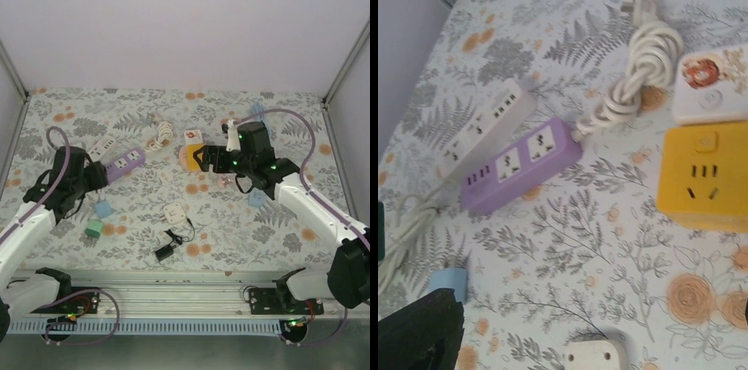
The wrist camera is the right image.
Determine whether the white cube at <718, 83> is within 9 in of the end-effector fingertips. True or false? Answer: true
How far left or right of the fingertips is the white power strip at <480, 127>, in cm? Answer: left 17 cm
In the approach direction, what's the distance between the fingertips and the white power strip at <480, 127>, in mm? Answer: about 349 mm
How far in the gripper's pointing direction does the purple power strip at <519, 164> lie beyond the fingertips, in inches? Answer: about 11 in
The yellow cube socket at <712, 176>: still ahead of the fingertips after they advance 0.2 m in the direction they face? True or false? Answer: false
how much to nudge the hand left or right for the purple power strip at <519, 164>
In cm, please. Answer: left 11 cm
